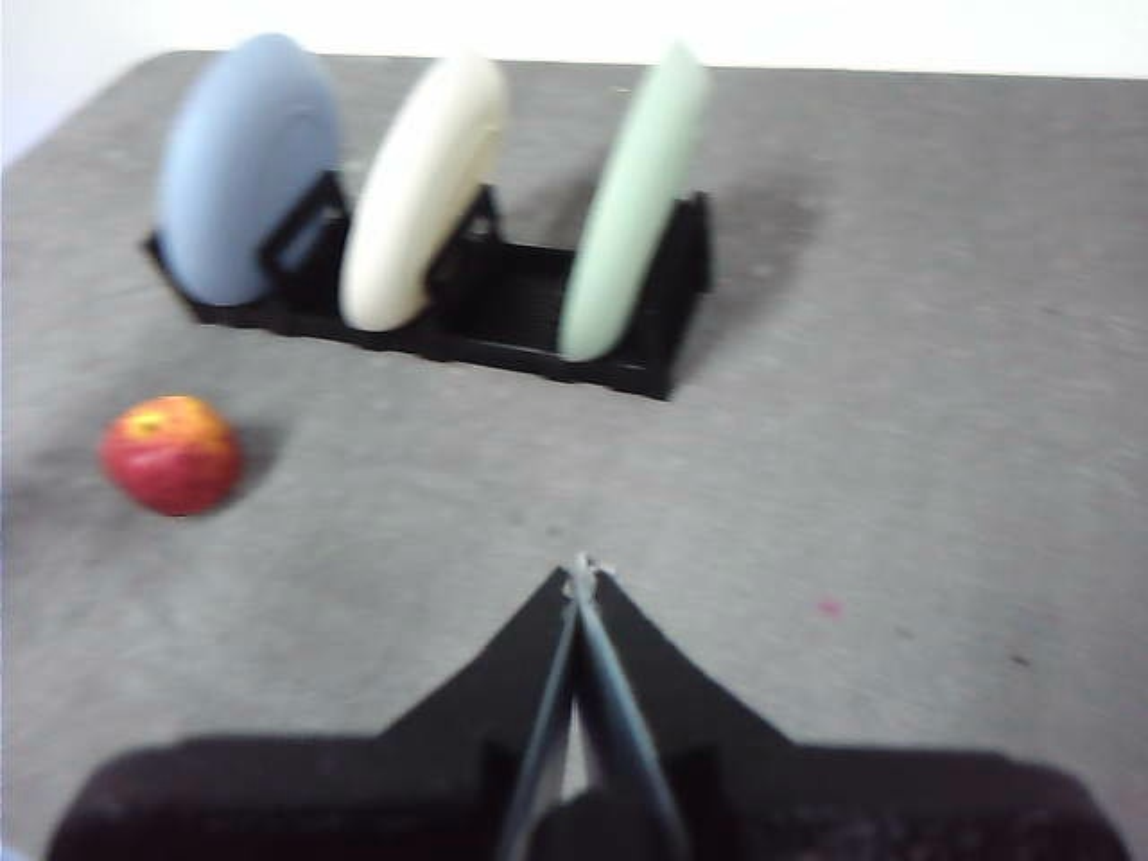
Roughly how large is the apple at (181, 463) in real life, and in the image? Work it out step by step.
Physical size: about 7.8 cm
Opposite edges: (128, 410), (219, 501)
Size in pixels = sqrt((219 - 128)^2 + (501 - 410)^2) = 129 px
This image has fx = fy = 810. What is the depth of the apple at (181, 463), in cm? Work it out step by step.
Depth = focal length * physical size / size in pixels = 810 * 7.8 / 129 = 49.0 cm
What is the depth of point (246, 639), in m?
0.46
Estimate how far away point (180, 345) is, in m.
0.64
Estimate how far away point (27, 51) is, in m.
0.92
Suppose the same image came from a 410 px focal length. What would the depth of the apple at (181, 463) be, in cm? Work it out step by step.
Depth = focal length * physical size / size in pixels = 410 * 7.8 / 129 = 24.8 cm
